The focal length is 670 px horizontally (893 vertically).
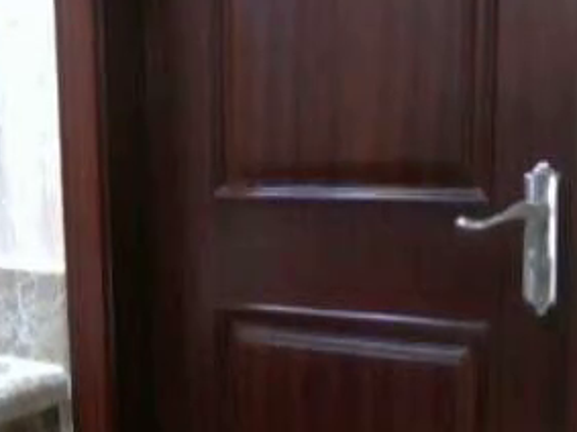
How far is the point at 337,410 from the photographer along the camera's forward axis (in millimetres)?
1014

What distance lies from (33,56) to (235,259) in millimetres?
399

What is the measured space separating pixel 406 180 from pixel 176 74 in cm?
40.7

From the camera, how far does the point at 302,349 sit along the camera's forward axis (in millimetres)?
1038

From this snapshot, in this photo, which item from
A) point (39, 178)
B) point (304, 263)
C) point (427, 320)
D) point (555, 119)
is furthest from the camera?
point (39, 178)

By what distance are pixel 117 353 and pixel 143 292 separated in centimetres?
8.9

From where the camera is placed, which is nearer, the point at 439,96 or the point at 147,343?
the point at 439,96

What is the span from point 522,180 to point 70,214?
0.677 metres

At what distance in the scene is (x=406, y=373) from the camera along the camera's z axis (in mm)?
959

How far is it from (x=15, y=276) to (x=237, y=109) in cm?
41.9

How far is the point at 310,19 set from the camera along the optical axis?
3.338 ft

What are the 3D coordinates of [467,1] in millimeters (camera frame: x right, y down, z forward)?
(246, -217, 908)

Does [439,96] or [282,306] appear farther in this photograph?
[282,306]

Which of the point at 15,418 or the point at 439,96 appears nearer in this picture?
the point at 439,96

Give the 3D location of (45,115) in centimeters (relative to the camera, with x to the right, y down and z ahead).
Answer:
(-37.6, -11.5, 113.0)

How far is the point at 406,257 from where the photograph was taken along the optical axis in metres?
0.956

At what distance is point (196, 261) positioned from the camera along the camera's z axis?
1.120 meters

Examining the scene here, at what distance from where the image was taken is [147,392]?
1146 mm

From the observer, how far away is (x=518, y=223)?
878 millimetres

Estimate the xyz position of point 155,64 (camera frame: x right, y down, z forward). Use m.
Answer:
(-0.207, -0.181, 1.142)

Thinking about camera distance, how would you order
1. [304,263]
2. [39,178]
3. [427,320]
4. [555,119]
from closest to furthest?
[555,119] < [427,320] < [304,263] < [39,178]

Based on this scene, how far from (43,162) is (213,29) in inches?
12.39

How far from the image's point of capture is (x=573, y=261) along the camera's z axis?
796 mm
